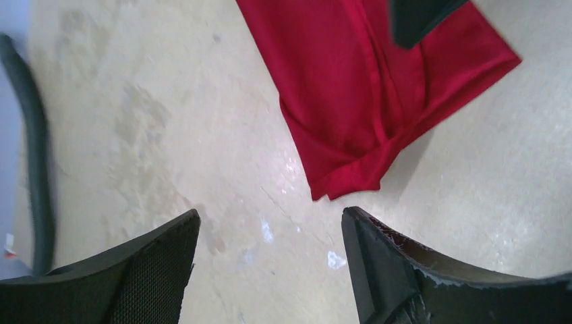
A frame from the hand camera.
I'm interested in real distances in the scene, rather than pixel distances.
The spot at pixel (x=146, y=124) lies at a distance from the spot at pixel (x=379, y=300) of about 31.5cm.
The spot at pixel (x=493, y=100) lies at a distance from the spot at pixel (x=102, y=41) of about 40.8cm.
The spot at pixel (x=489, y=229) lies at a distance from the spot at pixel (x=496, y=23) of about 13.7cm.
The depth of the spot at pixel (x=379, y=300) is 10.8cm.
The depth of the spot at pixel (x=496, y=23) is 18.5cm.
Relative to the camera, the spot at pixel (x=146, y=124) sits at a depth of 33.2cm.
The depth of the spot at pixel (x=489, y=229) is 20.1cm.
